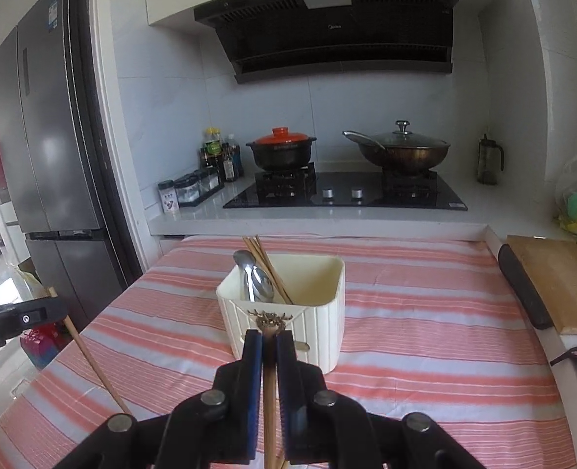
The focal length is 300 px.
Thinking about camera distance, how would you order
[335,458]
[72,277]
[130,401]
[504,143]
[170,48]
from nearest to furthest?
1. [335,458]
2. [130,401]
3. [504,143]
4. [170,48]
5. [72,277]

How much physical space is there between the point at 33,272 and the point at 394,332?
6.674 feet

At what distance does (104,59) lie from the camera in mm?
680

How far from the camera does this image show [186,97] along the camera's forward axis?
114.1 centimetres

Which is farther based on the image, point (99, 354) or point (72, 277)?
point (72, 277)

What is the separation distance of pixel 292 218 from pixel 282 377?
73.4 cm

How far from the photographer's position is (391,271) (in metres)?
0.624

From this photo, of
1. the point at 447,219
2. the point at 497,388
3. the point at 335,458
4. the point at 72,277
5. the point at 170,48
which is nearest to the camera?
the point at 335,458

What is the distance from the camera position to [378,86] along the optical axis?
3.672 ft

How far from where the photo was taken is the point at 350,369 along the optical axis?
0.395 m

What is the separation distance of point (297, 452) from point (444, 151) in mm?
985

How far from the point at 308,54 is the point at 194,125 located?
1.875ft

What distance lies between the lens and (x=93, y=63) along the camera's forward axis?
26.56 inches

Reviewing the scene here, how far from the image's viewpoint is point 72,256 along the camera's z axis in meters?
1.083

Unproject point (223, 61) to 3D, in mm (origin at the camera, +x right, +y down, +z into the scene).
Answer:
(-288, -817, 1221)

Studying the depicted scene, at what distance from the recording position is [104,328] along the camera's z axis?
0.514m

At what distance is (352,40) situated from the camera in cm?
94.4

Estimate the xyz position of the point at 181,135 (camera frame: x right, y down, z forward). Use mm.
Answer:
(-430, -413, 1129)

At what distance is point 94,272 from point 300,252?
35.65 inches

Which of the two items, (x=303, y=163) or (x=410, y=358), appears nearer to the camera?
(x=410, y=358)

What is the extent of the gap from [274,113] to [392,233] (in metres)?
0.821

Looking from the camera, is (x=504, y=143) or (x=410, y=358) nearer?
(x=410, y=358)

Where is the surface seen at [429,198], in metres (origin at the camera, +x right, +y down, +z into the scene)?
(0.438, -0.117, 0.863)
